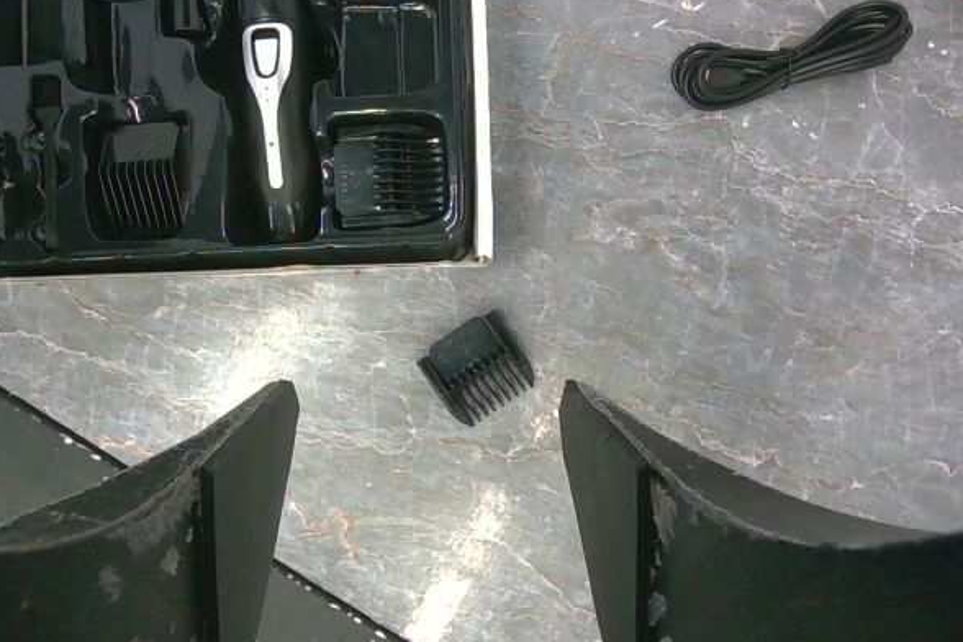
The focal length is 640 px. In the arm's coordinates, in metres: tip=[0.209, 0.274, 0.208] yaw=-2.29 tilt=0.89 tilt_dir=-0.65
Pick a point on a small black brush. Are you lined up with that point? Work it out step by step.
Small black brush: at (48, 108)
Spot straight below the gripper: (462, 356)
Error right in the image: about -0.196 m
Error up in the image: about 0.122 m
Image right, in the arm's axes = (cos(yaw), sin(yaw)) = (cos(-2.29), sin(-2.29)) = (-0.659, -0.752)
Image up, in the arm's axes = (-sin(yaw), cos(yaw)) = (0.752, -0.659)
Move = error right * image right + error up * image up = -0.196 * (-0.659, -0.752) + 0.122 * (0.752, -0.659) = (0.221, 0.067) m
New position = tip + move = (0.209, 0.274) + (0.221, 0.067) = (0.430, 0.341) m
Distance to move = sqrt(0.221^2 + 0.067^2) = 0.231 m
Lined up (within 0.02 m)? 0.231 >= 0.02, so no
